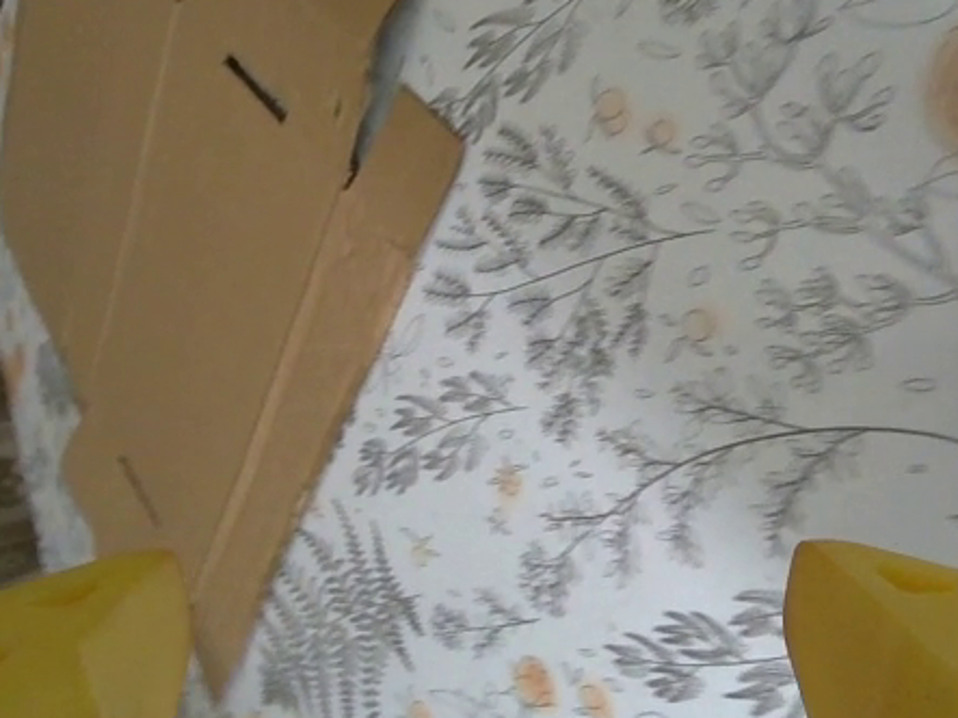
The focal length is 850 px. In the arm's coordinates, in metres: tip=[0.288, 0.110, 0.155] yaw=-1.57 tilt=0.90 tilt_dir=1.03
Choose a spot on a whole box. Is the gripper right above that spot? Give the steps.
Whole box: at (215, 245)
Spot straight below the gripper: (941, 405)
Gap right in the picture ≈ -0.331 m
Gap up in the picture ≈ 0.040 m
Picture right, in the arm's axes = (cos(yaw), sin(yaw)) = (cos(-1.57), sin(-1.57)) = (0.001, -1.000)
Picture up, in the arm's axes = (-sin(yaw), cos(yaw)) = (1.000, 0.001)
Move = gap right · picture right + gap up · picture up = -0.331 · (0.001, -1.000) + 0.040 · (1.000, 0.001) = (0.040, 0.331) m
Target = tip + move = (0.288, 0.110) + (0.040, 0.331) = (0.328, 0.441) m
Length of the move = √(0.040² + 0.331²) = 0.333 m
Lined up (within 0.02 m)? 0.333 ≥ 0.02, so no
